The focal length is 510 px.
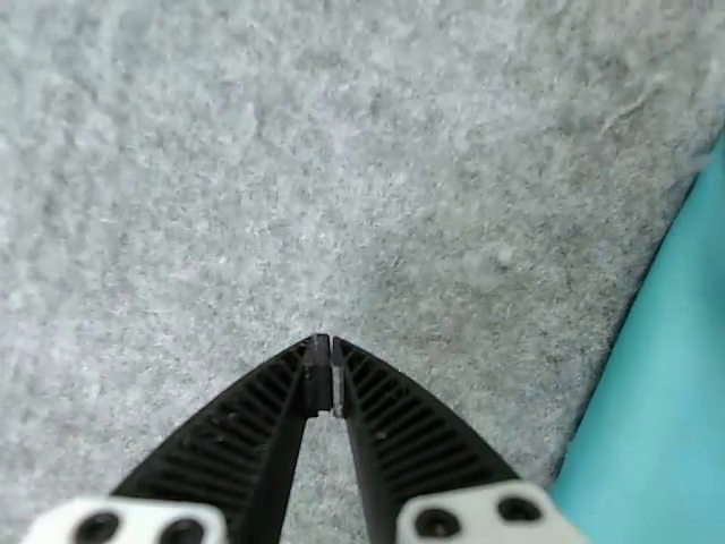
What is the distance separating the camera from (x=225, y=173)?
0.135 metres

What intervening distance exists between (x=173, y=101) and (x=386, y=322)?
0.268 ft

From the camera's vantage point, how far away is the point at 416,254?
0.143m

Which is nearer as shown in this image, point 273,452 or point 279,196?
point 273,452

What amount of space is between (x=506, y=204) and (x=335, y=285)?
0.170 feet

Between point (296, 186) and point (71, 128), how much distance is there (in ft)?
0.190

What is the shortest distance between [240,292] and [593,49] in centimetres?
11.2

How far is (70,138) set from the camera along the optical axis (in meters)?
0.132

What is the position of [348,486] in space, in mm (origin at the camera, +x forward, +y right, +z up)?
(160, 0, -68)

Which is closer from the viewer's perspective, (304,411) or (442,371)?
(304,411)

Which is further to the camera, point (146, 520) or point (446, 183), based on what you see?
point (446, 183)

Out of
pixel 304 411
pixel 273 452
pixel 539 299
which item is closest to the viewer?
pixel 273 452

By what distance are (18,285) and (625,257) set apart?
0.168 m

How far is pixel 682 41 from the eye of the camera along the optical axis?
13.2cm

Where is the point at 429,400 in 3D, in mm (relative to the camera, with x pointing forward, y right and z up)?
(104, 16, -27)

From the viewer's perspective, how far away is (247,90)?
0.131 m

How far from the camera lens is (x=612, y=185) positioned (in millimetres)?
141

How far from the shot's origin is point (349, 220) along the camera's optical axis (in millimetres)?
140

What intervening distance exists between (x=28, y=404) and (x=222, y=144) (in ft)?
0.309

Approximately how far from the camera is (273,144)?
134 millimetres

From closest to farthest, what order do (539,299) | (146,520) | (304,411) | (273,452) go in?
(146,520) < (273,452) < (304,411) < (539,299)

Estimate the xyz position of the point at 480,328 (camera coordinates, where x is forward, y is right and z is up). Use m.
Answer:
(0.149, 0.038, -0.018)

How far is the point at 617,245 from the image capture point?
145 mm
